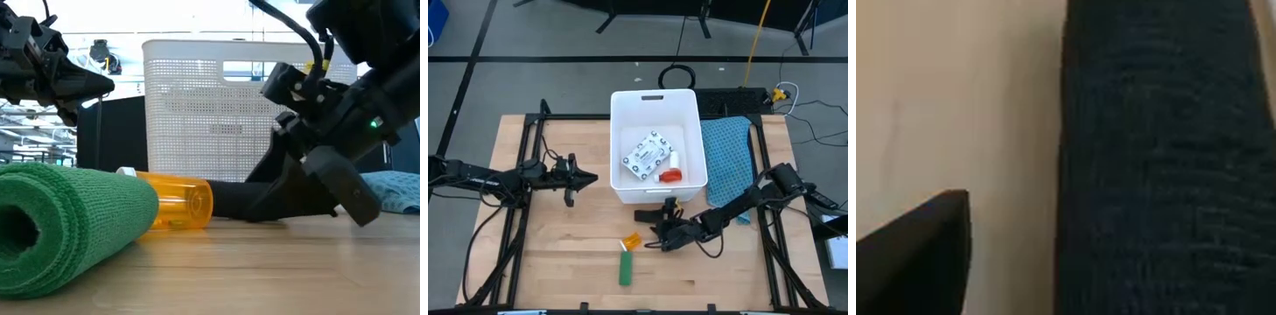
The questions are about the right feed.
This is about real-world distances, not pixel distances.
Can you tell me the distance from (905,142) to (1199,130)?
2.00 inches

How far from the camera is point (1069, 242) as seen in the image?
93 millimetres

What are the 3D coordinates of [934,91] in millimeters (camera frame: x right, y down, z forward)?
(-24, -12, 116)

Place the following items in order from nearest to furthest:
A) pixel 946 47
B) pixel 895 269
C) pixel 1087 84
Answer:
pixel 895 269 → pixel 1087 84 → pixel 946 47

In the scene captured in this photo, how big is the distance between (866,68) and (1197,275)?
68 mm

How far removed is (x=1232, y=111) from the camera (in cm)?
9.6

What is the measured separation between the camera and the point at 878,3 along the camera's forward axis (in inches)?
4.63

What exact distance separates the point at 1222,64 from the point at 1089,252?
1.45 inches

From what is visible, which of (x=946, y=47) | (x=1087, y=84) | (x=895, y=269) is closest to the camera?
(x=895, y=269)

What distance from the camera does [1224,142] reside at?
0.093 meters

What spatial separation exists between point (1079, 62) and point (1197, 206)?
3.1cm

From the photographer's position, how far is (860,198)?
0.103 metres

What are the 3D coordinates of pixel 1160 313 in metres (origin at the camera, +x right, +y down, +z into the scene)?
(0.012, 0.020, 0.083)

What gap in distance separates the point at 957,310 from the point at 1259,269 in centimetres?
4.6

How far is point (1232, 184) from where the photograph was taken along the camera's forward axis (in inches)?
3.58

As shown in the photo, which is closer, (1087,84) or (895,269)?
(895,269)

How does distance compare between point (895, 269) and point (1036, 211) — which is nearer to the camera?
point (895, 269)

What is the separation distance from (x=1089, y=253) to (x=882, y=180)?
0.039 m

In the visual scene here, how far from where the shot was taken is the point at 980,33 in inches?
4.91

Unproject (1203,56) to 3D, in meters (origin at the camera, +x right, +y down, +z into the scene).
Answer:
(0.021, -0.016, 0.097)

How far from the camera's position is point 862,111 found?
0.356ft

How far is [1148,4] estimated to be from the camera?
100 millimetres
